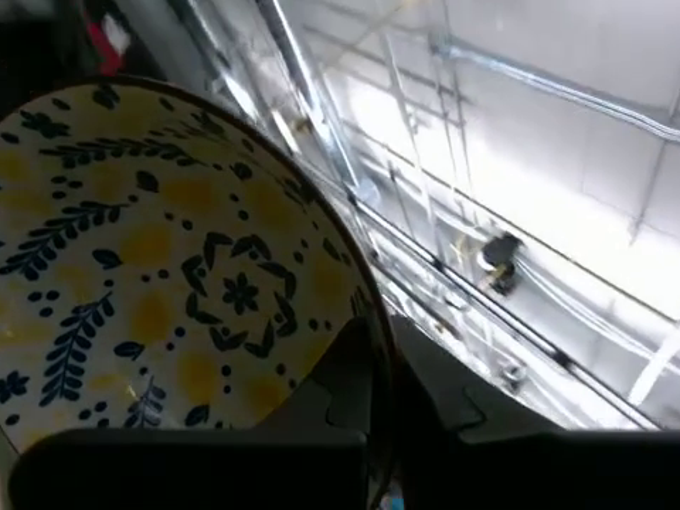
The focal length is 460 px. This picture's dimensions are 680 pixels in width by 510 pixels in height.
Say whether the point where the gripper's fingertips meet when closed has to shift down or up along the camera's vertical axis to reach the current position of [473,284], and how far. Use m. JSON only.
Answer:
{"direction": "down", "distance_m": 0.261}

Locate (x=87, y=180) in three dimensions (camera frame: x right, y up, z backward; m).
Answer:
(-0.076, 0.022, -0.134)

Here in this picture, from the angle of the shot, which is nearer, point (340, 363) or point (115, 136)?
point (340, 363)

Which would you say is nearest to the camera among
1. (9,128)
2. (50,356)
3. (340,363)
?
(340,363)

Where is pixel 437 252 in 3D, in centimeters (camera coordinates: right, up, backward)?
(98.6, 2.2, -468.6)

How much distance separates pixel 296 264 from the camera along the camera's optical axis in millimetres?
136

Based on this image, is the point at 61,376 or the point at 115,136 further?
the point at 61,376

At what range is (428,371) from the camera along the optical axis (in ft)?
0.25

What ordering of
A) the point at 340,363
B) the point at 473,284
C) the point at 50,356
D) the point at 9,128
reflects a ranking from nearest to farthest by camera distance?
1. the point at 340,363
2. the point at 9,128
3. the point at 50,356
4. the point at 473,284

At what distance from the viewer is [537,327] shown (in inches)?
158.88

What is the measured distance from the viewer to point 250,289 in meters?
0.15

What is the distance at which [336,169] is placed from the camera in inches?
186.79

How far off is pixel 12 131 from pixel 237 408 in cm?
10.7

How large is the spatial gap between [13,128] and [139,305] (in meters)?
0.07

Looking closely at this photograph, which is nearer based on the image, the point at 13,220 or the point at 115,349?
the point at 13,220

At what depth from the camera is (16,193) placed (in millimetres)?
132

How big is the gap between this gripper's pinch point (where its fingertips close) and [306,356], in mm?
41

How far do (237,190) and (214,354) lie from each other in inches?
2.40

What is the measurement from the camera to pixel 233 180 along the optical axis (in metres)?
0.13

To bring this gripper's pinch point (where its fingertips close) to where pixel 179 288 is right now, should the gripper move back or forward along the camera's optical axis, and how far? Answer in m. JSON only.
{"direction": "forward", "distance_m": 0.046}

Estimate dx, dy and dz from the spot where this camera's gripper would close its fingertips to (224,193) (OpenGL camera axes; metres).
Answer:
(-0.042, 0.037, -0.025)

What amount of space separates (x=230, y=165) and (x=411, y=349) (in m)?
0.07

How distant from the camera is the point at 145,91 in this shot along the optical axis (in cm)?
10.4

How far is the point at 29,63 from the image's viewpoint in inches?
7.62

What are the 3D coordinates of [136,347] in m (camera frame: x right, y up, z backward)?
(-0.072, -0.033, -0.159)
